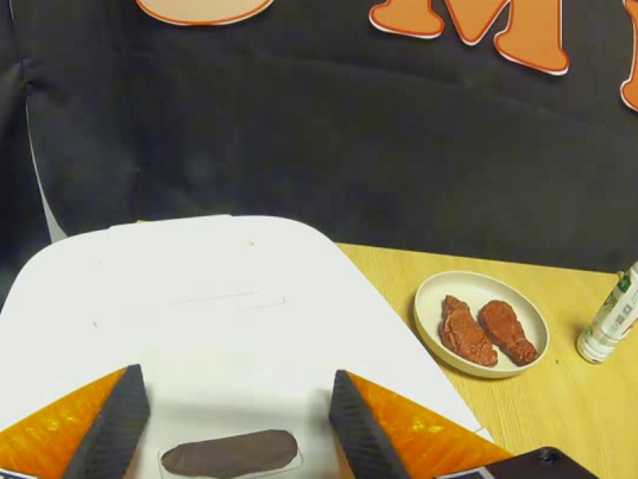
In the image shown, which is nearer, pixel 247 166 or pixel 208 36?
pixel 208 36

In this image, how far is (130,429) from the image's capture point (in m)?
0.114

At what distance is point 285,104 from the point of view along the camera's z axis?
55.2 centimetres

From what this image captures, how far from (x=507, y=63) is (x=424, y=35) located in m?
0.146

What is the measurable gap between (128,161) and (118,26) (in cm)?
30.7

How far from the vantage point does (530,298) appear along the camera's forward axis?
54.9cm

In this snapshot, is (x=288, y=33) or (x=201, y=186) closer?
(x=288, y=33)

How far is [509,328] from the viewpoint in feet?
1.440

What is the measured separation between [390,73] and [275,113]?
19.5 cm

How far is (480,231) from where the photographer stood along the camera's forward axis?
667 mm

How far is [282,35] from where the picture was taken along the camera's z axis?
1.616 ft

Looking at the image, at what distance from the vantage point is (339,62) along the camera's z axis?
0.512 m

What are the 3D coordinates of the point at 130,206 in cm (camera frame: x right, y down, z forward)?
(-39.5, -8.2, 72.7)

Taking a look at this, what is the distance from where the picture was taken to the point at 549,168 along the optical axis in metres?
0.586

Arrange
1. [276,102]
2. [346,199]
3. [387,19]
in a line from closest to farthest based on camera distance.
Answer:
1. [387,19]
2. [276,102]
3. [346,199]

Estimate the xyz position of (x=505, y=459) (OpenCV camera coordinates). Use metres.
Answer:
(0.057, 0.067, 0.079)

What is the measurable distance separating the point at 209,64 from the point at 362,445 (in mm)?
599
